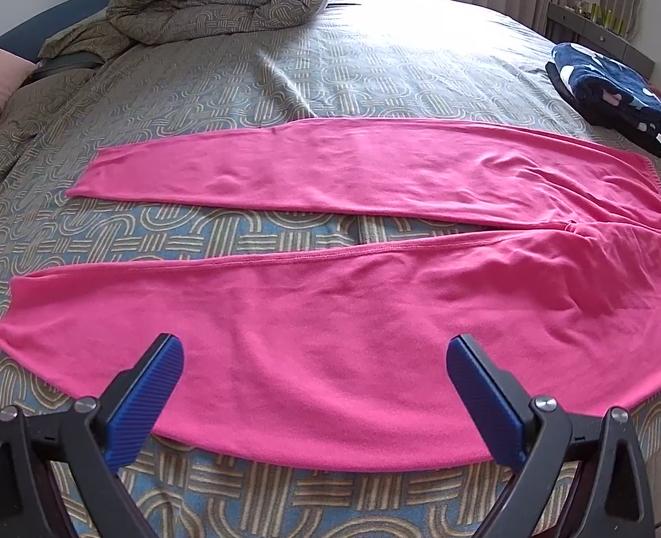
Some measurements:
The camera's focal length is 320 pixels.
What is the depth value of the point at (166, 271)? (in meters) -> 0.223
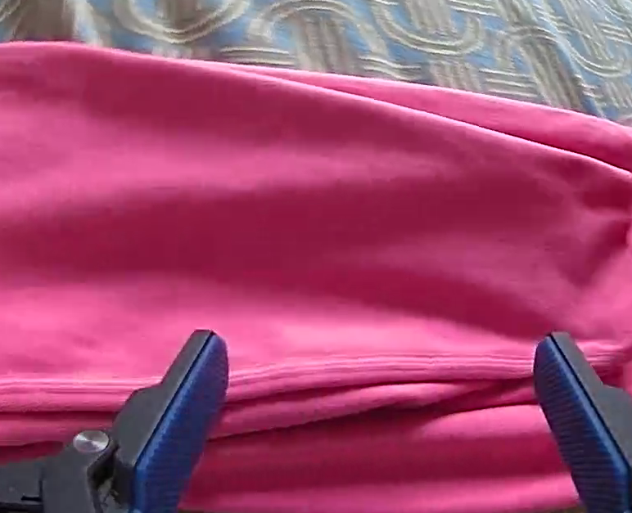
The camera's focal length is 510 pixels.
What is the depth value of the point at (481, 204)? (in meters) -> 0.161
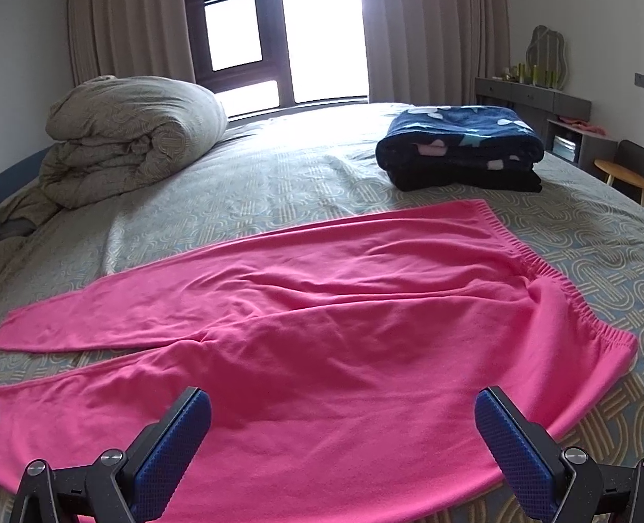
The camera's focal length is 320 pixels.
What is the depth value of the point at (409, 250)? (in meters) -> 0.329
